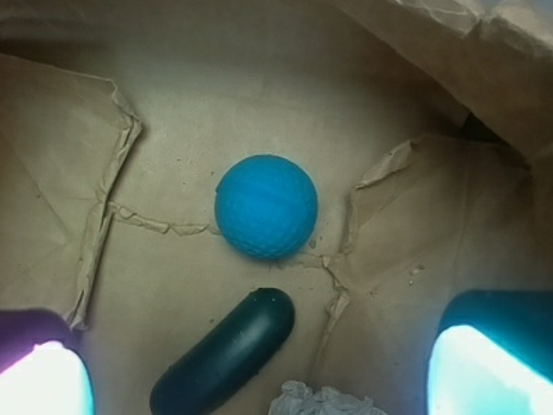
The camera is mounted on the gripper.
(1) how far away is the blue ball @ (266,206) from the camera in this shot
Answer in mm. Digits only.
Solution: 172
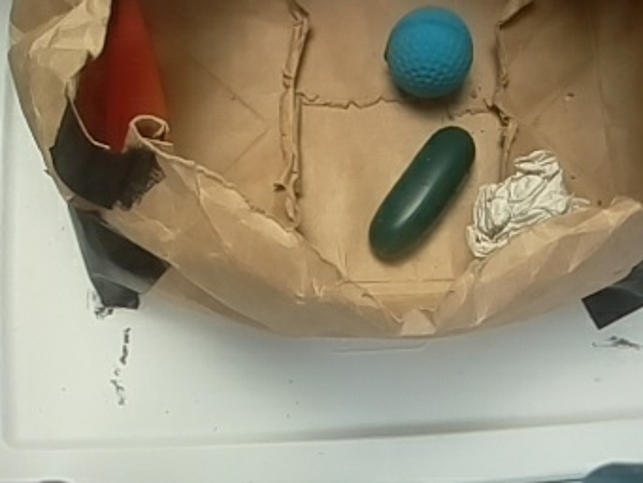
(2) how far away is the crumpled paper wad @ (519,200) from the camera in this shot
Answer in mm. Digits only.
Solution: 268
